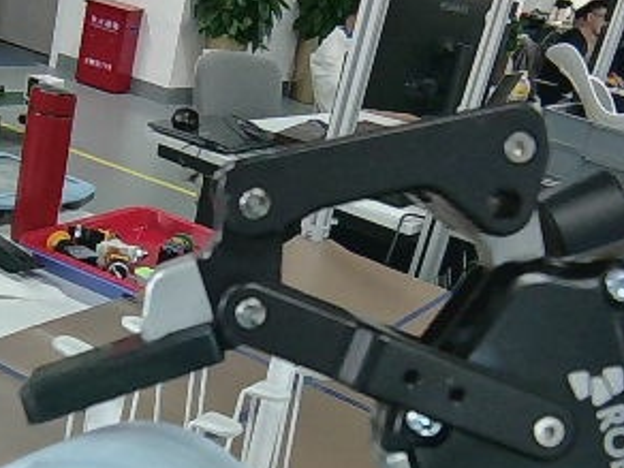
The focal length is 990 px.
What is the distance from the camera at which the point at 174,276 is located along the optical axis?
175mm

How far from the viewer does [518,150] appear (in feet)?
0.605

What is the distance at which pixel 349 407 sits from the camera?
978mm

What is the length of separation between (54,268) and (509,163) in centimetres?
116.3

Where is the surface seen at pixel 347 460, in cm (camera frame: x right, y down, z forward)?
(3.2, 20.1, 87.1)

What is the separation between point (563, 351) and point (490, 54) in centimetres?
183.2

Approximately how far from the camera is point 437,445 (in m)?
0.181

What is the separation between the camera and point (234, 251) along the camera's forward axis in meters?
0.175

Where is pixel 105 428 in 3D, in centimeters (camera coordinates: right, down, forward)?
(-4.3, 4.0, 20.1)

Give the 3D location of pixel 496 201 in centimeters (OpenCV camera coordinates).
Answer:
(3.4, -0.6, 18.8)

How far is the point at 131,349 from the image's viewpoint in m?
0.172

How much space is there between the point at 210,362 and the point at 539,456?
62mm

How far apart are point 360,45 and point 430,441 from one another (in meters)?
1.243

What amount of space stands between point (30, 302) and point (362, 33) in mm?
575

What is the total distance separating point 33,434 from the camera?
775mm

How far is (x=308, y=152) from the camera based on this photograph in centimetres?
17.4

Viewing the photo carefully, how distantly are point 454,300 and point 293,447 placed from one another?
69.6 centimetres

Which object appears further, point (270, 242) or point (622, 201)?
point (622, 201)

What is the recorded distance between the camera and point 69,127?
1.369 meters
